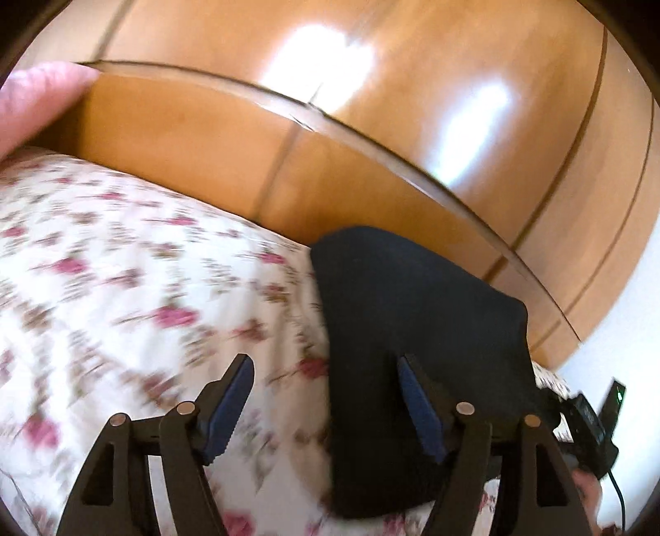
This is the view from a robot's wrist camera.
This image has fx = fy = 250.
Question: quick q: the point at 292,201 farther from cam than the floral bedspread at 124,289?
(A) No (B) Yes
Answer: B

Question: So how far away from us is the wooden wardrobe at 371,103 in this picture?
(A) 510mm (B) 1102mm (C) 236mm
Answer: C

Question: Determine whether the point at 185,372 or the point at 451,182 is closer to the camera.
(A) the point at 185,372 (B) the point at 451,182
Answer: A

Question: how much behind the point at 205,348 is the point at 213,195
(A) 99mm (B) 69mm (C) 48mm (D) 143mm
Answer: D

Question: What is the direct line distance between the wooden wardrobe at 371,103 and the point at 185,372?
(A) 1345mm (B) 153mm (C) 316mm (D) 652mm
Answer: C

